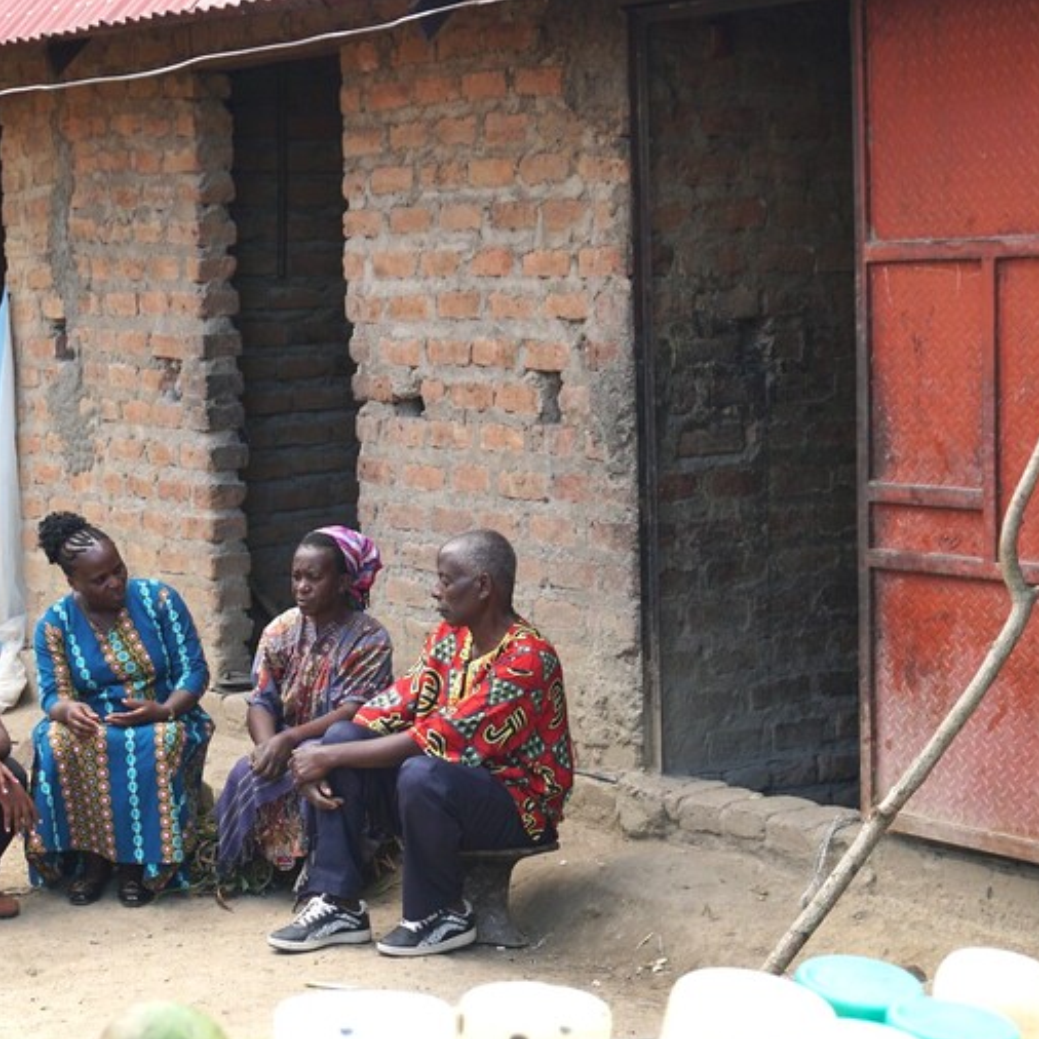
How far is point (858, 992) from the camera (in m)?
2.39
